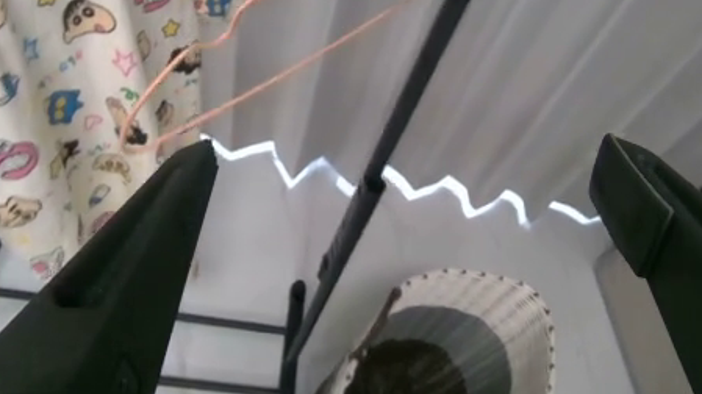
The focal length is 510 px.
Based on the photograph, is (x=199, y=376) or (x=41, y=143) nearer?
(x=41, y=143)

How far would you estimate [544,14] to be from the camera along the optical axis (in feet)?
3.372

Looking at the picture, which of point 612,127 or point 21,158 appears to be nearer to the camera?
point 21,158

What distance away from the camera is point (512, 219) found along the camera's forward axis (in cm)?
158.8

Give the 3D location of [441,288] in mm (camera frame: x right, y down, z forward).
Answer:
(167, 168, 953)

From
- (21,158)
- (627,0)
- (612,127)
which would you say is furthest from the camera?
(612,127)

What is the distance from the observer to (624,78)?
3.744 feet

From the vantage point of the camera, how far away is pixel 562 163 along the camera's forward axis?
141.6 centimetres

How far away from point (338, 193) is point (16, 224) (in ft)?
3.404

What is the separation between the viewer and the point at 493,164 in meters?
1.442

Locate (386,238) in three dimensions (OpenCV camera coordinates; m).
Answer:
(0.099, 0.112, 1.431)

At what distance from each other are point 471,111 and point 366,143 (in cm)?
28.5

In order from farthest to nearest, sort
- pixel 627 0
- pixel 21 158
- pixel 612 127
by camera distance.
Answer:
pixel 612 127 → pixel 627 0 → pixel 21 158

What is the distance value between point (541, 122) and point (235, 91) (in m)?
0.773

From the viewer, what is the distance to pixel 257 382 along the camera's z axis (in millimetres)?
1152

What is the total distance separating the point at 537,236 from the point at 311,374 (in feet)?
2.684

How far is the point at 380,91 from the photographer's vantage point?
120.7 centimetres

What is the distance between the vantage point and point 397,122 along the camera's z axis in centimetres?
51.5

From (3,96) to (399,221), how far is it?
1.167 m

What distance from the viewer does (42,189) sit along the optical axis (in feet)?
1.489

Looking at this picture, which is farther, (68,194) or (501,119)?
(501,119)

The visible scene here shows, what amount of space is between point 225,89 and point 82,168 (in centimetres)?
74.2

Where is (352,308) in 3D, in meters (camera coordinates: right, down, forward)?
(0.003, 0.278, 1.301)
